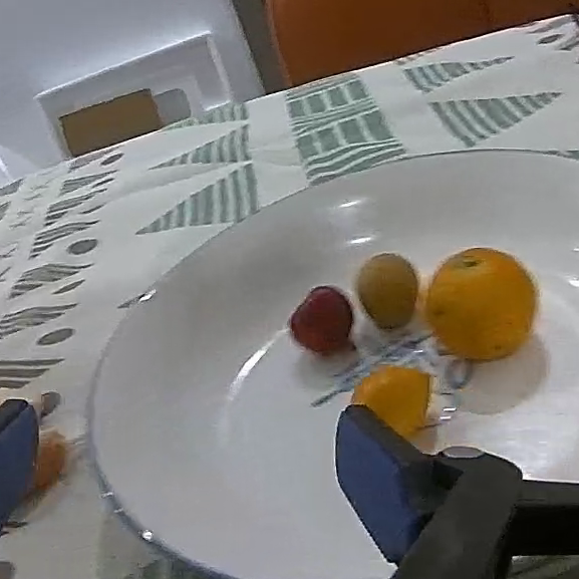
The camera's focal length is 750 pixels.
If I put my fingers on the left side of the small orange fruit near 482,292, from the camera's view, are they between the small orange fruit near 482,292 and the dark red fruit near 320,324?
Yes.
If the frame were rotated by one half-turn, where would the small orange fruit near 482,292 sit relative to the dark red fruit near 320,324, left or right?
Left.
